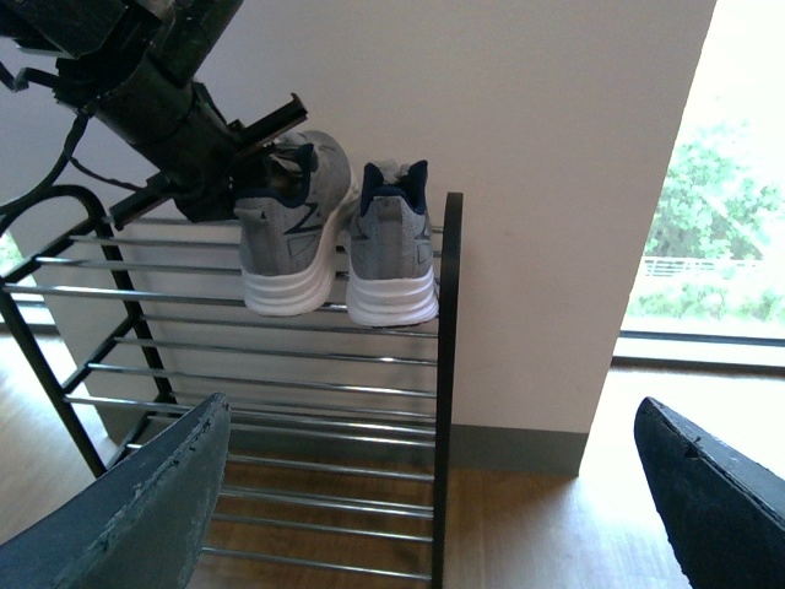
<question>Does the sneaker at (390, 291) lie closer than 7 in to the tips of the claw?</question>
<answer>No.</answer>
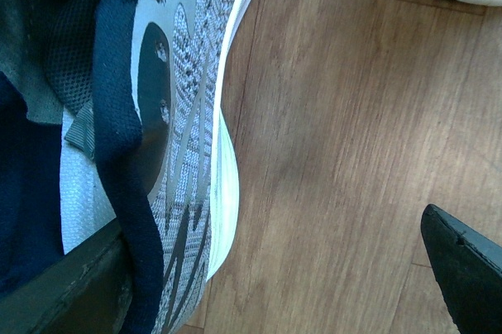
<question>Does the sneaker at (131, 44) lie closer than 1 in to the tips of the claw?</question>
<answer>No.</answer>
